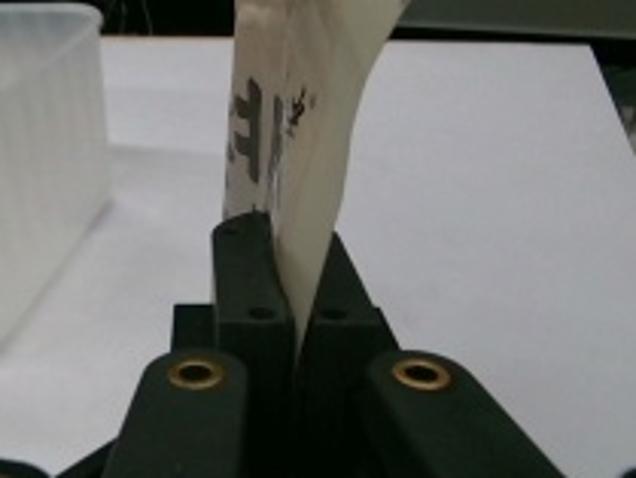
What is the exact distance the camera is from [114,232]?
0.30 metres

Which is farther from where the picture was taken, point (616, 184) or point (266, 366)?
point (616, 184)

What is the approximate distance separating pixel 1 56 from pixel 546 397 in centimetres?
26.7

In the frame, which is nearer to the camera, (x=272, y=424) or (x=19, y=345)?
(x=272, y=424)

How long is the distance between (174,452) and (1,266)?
194 millimetres

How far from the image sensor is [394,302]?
0.26 m

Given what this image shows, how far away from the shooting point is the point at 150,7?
6.545ft

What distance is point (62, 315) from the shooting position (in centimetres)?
25.3

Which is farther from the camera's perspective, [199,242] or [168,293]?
[199,242]

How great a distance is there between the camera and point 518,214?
312 millimetres

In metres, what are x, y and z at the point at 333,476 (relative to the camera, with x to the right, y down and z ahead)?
(0.002, 0.030, 0.084)

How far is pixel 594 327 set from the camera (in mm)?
254

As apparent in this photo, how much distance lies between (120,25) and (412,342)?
198.0 cm

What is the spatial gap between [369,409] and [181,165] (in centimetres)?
29.1

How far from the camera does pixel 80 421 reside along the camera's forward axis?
0.697 ft

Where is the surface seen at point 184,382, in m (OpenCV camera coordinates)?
(-0.015, 0.016, 0.070)

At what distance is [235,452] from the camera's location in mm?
60

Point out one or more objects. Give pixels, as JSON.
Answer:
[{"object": "thin pouch", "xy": [327, 62]}]
